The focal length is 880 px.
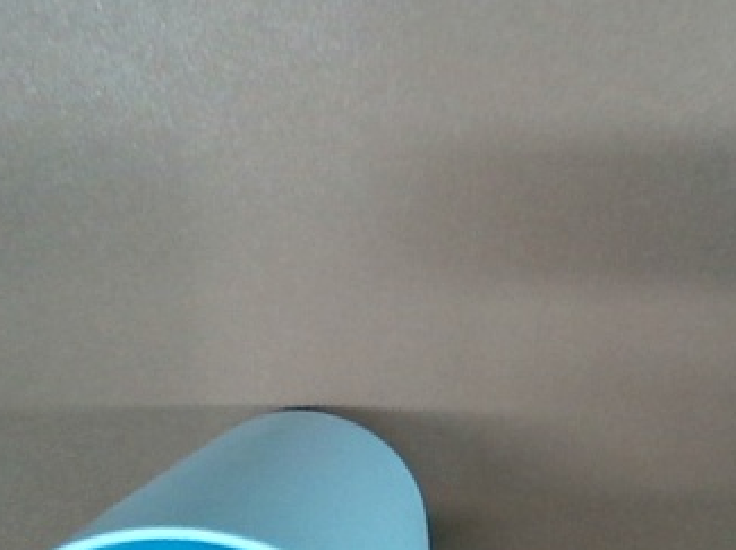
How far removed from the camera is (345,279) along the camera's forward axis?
202 mm

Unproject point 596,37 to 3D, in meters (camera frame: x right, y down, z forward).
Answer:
(0.048, -0.050, 0.186)

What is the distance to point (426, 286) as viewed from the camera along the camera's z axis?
0.656 feet

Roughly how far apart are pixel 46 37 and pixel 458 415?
119 mm

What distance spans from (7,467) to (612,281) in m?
0.150

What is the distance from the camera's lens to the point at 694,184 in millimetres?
188

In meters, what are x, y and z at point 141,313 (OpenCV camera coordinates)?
(-0.050, 0.009, 0.209)

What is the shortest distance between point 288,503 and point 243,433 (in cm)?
4.8

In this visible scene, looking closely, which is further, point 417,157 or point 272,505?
point 417,157

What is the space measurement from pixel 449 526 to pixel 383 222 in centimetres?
7.5

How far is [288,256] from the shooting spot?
203 millimetres

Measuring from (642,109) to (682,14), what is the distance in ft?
0.067

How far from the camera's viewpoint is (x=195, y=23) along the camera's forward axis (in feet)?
0.642

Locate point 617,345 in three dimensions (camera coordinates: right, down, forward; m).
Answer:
(0.057, 0.016, 0.197)

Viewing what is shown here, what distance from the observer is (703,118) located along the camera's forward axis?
18.6cm

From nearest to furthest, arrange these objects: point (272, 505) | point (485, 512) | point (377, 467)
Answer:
point (272, 505)
point (377, 467)
point (485, 512)

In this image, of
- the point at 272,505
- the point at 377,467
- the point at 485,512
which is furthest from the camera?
the point at 485,512

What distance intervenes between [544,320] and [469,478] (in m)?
0.043

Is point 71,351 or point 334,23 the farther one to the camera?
point 71,351

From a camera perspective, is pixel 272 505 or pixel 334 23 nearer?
pixel 272 505

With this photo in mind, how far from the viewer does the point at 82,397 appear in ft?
0.705

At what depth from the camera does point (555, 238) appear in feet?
0.638

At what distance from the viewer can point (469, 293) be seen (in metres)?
0.199
